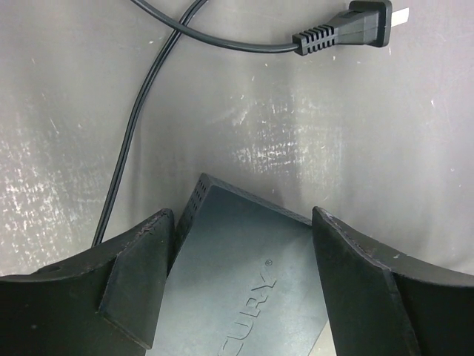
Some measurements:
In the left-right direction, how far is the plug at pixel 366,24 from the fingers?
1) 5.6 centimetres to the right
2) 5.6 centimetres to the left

1

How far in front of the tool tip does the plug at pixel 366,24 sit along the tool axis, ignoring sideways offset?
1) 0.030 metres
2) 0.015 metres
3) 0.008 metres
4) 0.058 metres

4

